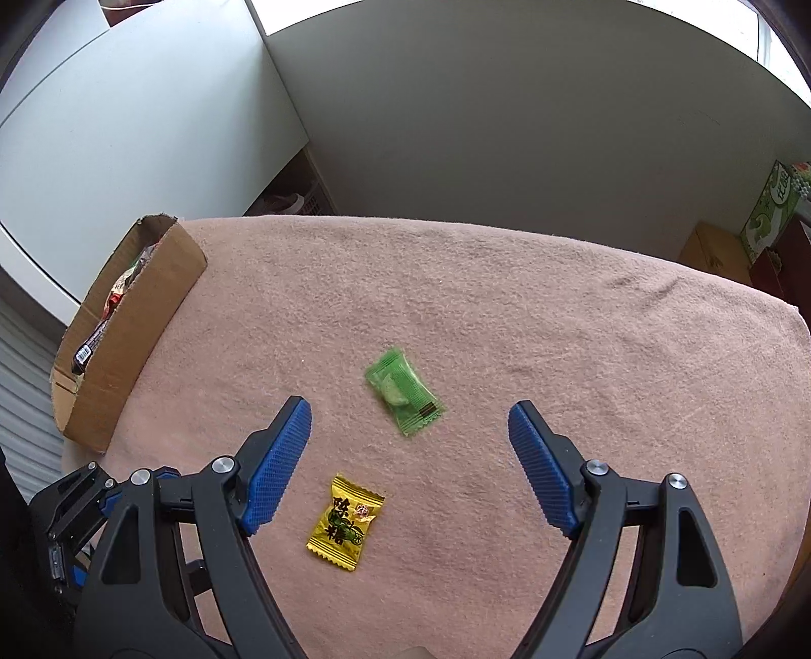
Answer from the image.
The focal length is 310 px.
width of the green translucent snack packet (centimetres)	2
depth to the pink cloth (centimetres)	13
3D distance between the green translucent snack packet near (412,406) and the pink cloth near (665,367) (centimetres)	15
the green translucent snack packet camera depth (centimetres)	16
